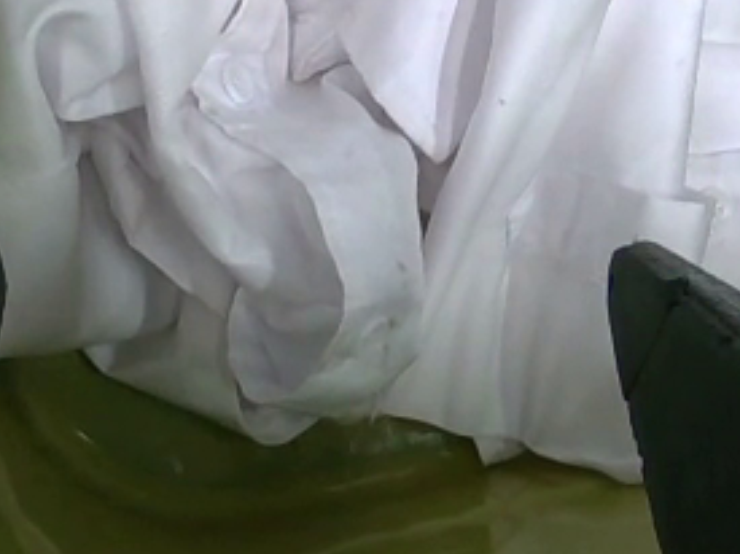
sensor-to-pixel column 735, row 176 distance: 29.5 cm.
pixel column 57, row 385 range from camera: 28.3 cm.
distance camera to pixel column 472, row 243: 26.9 cm.
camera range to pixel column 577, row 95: 26.8 cm.
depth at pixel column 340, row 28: 25.6 cm.
